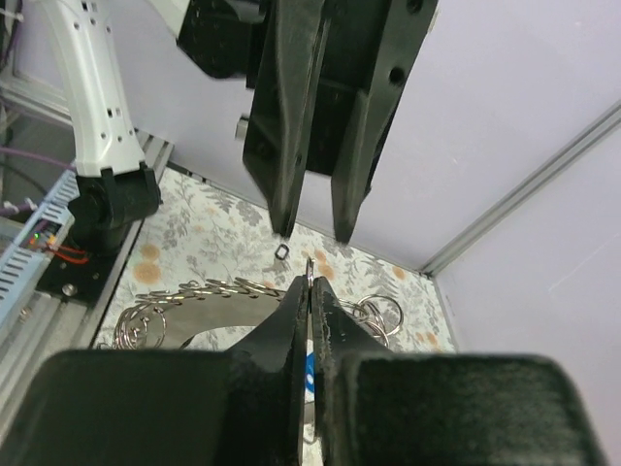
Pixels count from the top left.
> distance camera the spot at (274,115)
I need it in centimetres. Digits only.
19.4
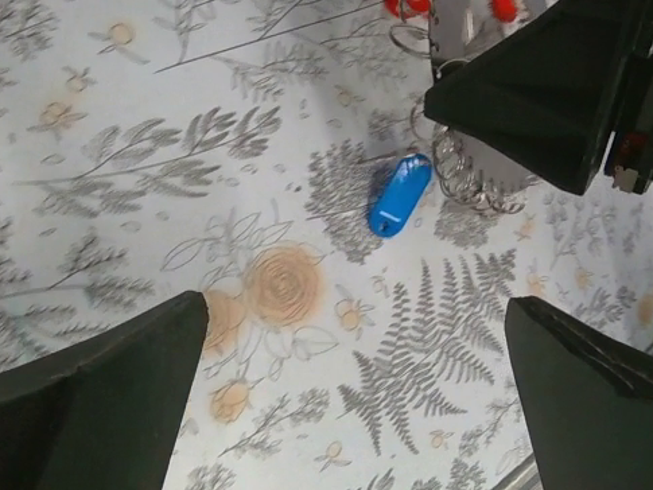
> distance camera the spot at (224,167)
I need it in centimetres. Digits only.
23.8
